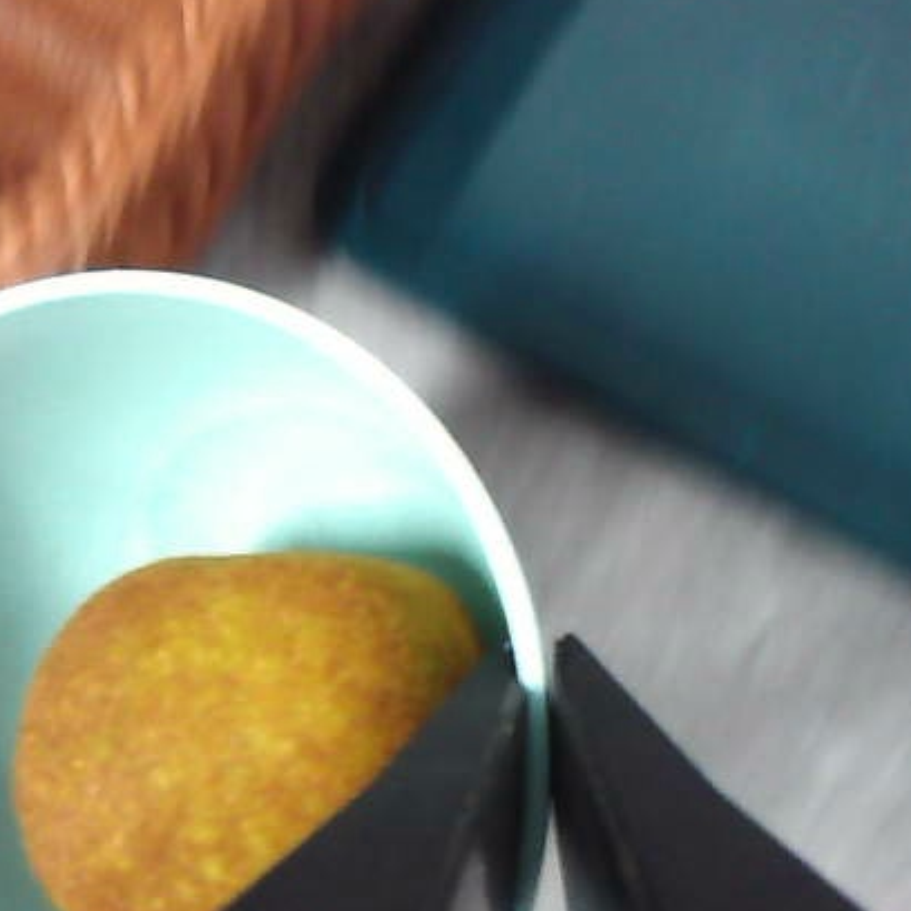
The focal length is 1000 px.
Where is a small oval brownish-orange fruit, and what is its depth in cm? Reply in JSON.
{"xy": [219, 699], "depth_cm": 12.7}
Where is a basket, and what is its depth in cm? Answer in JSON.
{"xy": [52, 81], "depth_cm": 28.8}
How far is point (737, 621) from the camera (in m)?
0.212
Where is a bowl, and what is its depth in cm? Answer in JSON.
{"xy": [72, 432], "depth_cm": 15.6}
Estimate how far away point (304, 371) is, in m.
0.140
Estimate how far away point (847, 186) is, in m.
0.229
